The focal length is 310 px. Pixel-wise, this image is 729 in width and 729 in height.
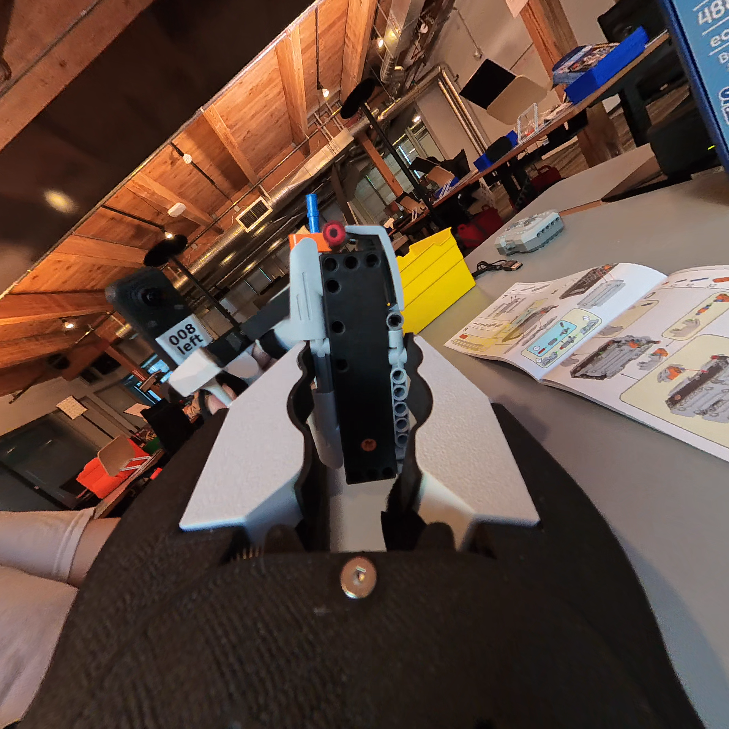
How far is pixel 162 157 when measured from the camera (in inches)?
155.84

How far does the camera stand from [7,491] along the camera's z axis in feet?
11.076

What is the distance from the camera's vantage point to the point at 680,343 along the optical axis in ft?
0.579

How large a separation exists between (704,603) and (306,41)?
5.992 meters

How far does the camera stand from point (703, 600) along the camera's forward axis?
10.5cm

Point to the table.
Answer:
[591,493]

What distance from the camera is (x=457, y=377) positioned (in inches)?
4.09

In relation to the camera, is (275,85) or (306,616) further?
(275,85)

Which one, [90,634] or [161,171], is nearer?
[90,634]

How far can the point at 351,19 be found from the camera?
169.68 inches

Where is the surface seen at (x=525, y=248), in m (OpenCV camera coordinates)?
(0.237, -0.172, 0.451)

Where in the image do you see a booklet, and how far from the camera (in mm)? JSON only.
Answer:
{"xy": [591, 347], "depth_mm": 219}

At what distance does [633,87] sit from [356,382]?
257.1cm

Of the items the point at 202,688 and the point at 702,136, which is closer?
the point at 202,688

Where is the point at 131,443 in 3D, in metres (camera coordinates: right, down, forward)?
(-2.082, 0.703, 2.729)

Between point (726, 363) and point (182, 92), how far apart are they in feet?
12.377

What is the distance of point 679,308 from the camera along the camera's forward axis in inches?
7.63

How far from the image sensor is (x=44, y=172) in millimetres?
2478

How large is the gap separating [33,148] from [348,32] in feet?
14.979
